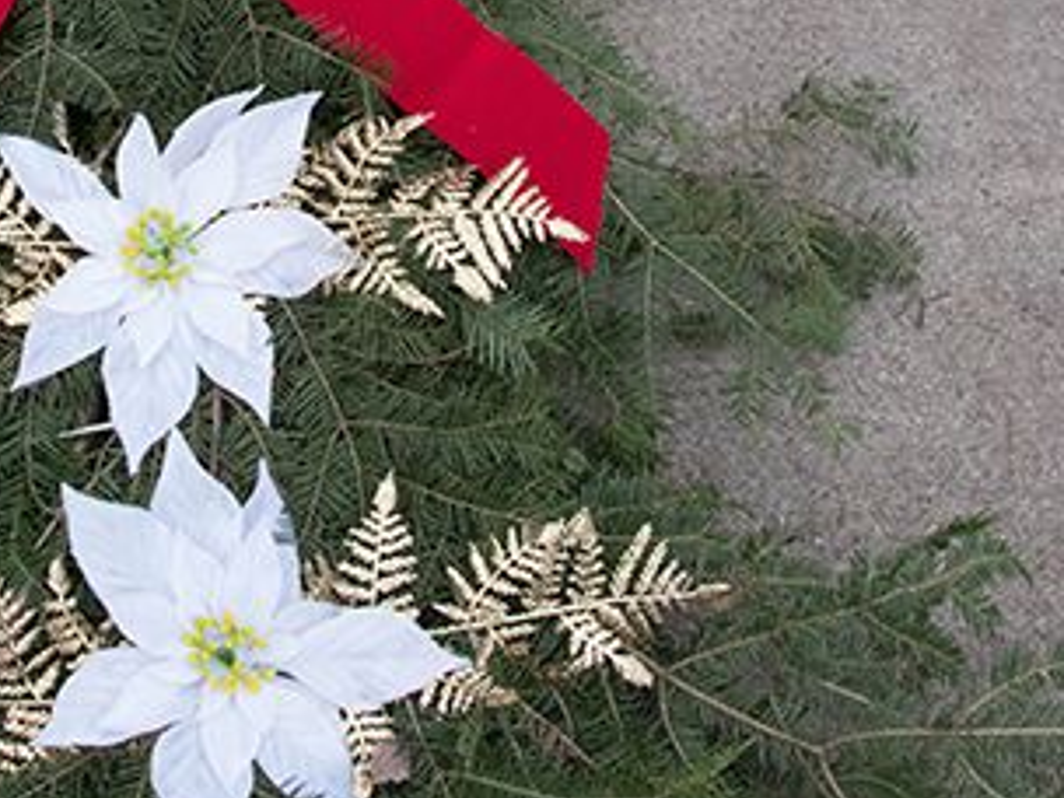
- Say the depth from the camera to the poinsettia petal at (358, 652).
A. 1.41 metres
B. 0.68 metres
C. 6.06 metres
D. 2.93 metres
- A. 1.41 metres
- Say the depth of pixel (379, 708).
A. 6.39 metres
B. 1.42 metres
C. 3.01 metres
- B. 1.42 metres
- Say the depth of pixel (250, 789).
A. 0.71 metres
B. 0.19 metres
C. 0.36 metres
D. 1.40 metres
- D. 1.40 metres
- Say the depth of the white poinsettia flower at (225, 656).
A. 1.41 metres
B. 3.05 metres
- A. 1.41 metres
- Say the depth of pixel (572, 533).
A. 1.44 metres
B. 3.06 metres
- A. 1.44 metres
